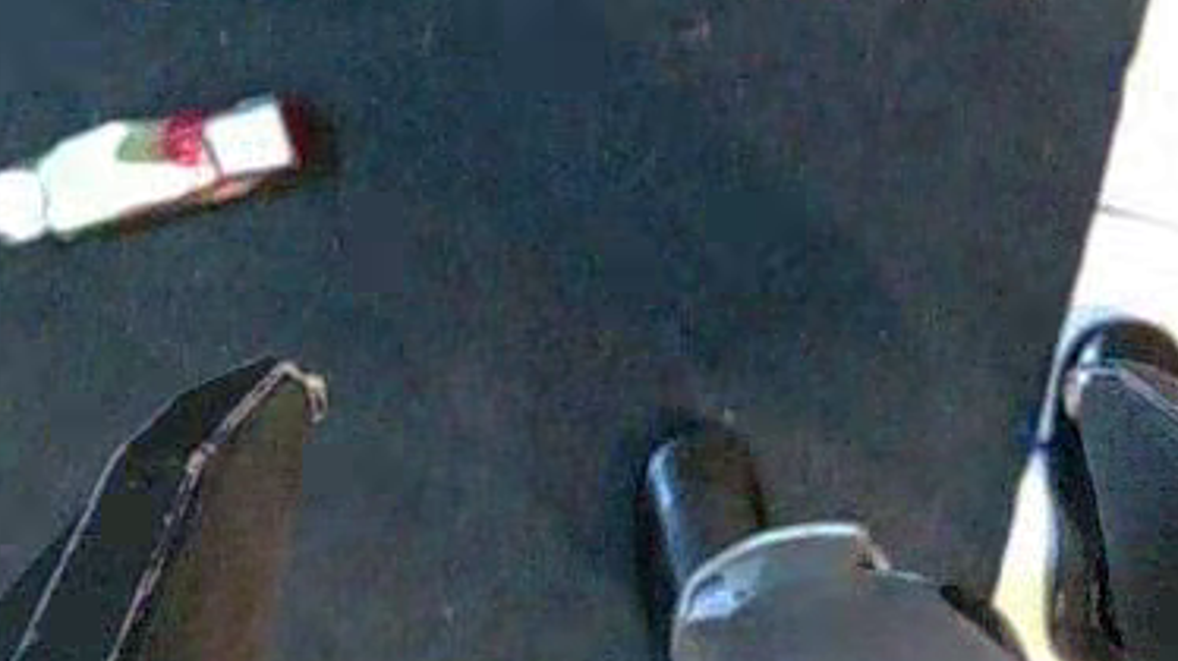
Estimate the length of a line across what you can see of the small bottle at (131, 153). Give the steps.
Physical size ~ 4.7 cm
Edges: (124, 120), (146, 215)
Size in pixels = sqrt((146 - 124)**2 + (215 - 120)**2) = 98 px
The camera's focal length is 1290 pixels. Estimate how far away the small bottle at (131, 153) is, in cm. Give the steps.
Depth = focal length * physical size / size in pixels = 1290 * 4.7 / 98 = 61.9 cm
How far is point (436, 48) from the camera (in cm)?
64.5
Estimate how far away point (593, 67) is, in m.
0.650
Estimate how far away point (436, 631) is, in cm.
66.3
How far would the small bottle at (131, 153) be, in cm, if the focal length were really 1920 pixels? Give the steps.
Depth = focal length * physical size / size in pixels = 1920 * 4.7 / 98 = 92.1 cm
